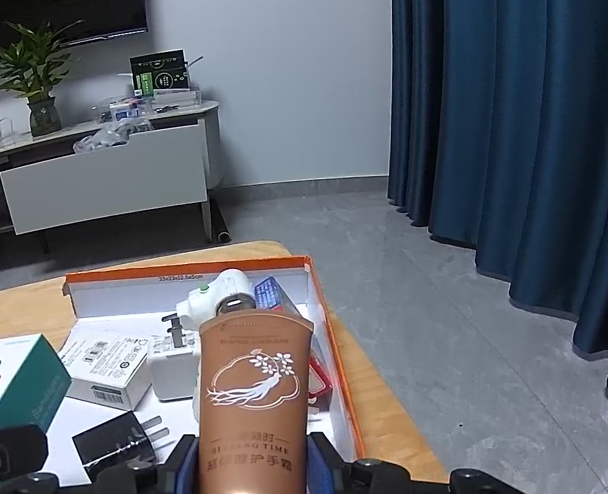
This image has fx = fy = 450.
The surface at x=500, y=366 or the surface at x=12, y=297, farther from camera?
The surface at x=500, y=366

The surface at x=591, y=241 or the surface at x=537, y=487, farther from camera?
The surface at x=591, y=241

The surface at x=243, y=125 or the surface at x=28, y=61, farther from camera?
The surface at x=243, y=125

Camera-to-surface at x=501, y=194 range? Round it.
120 centimetres

